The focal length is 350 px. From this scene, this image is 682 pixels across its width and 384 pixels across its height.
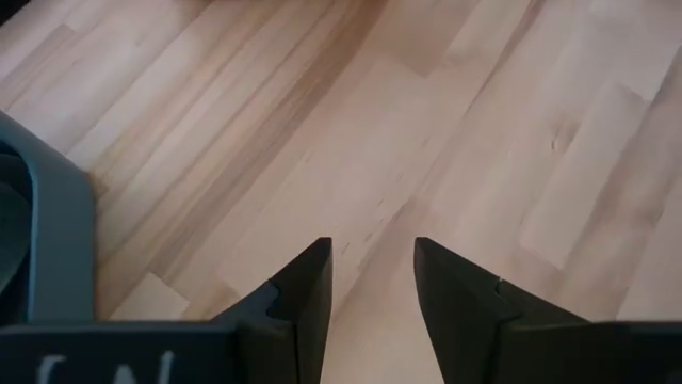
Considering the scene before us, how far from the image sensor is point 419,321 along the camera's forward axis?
262mm

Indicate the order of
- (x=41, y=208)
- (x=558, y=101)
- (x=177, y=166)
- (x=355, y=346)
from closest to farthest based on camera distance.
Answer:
(x=41, y=208), (x=355, y=346), (x=177, y=166), (x=558, y=101)

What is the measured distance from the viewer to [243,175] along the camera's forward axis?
285 mm

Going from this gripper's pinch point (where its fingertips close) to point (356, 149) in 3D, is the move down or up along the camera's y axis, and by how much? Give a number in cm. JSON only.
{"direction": "up", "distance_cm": 5.8}

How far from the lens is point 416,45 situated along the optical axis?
325mm

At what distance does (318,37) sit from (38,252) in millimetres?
266

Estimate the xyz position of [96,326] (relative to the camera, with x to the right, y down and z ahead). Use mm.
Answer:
(-26, 14, 35)

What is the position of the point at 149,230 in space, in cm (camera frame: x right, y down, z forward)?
(-15.3, 2.8, 27.0)

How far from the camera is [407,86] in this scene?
31.3cm

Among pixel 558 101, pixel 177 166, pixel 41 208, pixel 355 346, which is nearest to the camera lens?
pixel 41 208

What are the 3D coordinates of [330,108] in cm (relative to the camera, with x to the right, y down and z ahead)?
(-1.1, -7.7, 30.4)

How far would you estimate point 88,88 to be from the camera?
0.298 meters

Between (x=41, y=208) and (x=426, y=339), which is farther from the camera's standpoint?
(x=426, y=339)

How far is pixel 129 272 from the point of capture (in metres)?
0.261

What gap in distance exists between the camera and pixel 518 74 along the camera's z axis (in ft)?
1.059

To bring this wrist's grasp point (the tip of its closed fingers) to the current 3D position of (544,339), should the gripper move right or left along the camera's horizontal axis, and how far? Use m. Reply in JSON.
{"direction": "right", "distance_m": 0.018}

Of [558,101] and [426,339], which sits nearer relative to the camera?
[426,339]

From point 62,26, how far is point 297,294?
0.390 metres

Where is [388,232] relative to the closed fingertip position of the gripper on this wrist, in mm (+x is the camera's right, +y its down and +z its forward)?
(26, 10, 169)

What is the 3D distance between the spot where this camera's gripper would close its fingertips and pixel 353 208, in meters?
0.173

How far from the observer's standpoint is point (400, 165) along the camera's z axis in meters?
0.293

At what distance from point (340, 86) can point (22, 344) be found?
298 millimetres

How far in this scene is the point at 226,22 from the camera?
1.054ft

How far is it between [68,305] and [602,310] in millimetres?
383

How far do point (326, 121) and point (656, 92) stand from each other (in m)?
0.317

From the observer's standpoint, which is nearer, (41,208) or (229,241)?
(41,208)

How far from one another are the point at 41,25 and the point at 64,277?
250 millimetres
